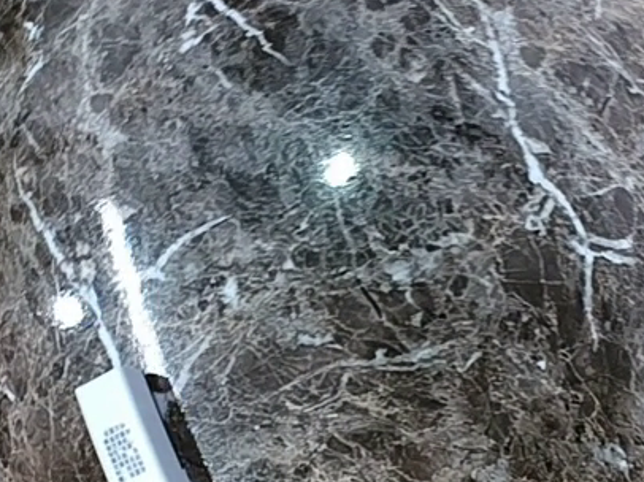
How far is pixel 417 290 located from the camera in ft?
0.796

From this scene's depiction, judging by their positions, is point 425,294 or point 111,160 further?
point 111,160

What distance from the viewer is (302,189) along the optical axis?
10.63 inches

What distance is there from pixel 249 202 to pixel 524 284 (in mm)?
139

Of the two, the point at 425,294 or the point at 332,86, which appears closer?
the point at 425,294

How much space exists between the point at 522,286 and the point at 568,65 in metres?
0.133

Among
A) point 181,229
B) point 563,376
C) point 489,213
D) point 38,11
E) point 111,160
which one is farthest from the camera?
point 38,11

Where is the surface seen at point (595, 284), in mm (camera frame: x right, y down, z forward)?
(127, 20, 229)

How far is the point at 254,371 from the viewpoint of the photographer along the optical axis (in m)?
0.243

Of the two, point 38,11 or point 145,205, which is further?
point 38,11

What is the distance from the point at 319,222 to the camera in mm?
262

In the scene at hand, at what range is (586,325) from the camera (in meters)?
0.224

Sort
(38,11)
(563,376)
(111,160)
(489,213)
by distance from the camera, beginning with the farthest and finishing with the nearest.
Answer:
(38,11)
(111,160)
(489,213)
(563,376)

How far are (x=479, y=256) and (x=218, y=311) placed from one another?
12.6 cm

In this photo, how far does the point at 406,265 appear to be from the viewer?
248 mm

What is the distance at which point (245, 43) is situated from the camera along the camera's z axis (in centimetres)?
31.0

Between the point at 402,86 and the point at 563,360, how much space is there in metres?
0.163

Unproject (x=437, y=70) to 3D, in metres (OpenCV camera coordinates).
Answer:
(0.061, -0.093, 0.282)

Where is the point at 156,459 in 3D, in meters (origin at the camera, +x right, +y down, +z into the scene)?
(-0.072, 0.091, 0.211)

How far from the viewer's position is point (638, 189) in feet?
0.789

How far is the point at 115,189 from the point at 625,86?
0.953 feet

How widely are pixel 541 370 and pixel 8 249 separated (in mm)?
298

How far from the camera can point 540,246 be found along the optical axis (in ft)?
0.788
